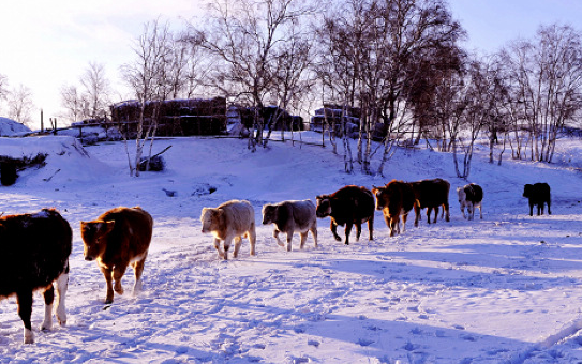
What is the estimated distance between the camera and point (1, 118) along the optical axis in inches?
1540

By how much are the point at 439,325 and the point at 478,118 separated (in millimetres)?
28650

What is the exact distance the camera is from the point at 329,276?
939 cm

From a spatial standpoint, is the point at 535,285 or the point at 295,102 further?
the point at 295,102

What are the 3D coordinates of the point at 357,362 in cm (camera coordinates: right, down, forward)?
(66, 180, 524)

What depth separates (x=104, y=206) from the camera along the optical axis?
19868 mm

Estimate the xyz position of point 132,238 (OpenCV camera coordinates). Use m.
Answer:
(-2.54, 0.90, 8.19)

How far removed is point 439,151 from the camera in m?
43.4

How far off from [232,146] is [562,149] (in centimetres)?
3388

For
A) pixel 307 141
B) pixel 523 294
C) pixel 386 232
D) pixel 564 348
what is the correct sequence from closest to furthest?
pixel 564 348 < pixel 523 294 < pixel 386 232 < pixel 307 141

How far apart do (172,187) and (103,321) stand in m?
18.1

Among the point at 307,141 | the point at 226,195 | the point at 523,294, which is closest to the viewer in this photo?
the point at 523,294

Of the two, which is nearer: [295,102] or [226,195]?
[226,195]

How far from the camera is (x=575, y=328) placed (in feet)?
20.5

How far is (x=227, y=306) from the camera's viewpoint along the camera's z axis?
7461 mm

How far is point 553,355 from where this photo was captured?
5.35m

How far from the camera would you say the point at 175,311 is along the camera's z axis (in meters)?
7.26

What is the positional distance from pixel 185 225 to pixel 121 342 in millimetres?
11218

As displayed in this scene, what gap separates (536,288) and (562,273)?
1.73 metres

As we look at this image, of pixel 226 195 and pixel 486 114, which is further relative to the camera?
pixel 486 114

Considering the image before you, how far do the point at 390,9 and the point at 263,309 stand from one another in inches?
995

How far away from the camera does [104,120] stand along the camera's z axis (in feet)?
129

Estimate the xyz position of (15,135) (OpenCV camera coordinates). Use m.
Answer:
(-20.16, -3.41, 36.95)
